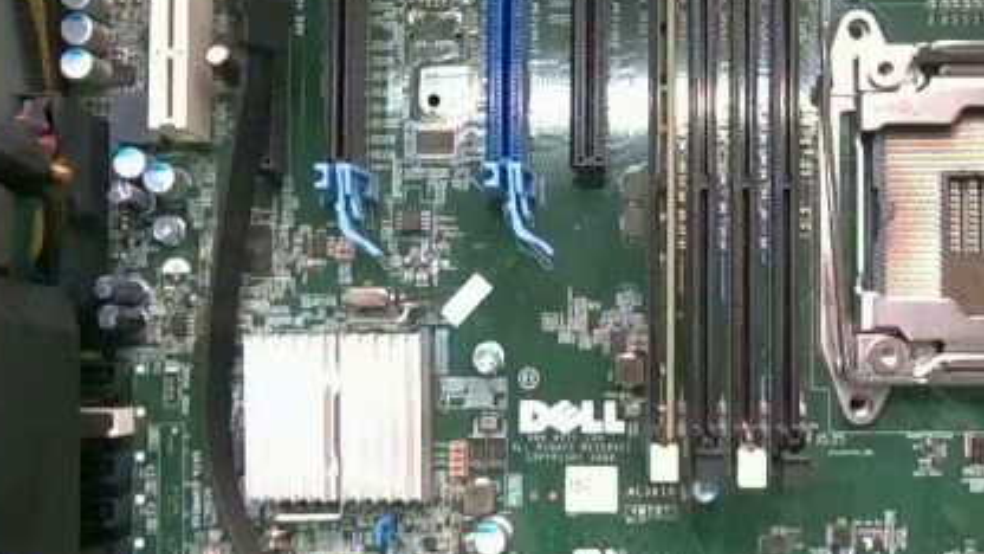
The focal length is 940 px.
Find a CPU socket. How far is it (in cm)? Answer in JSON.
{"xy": [970, 218], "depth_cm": 23.3}
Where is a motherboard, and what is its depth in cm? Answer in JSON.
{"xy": [729, 261], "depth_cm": 23.3}
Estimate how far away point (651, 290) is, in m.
0.235
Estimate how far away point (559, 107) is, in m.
0.238
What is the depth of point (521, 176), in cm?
22.3
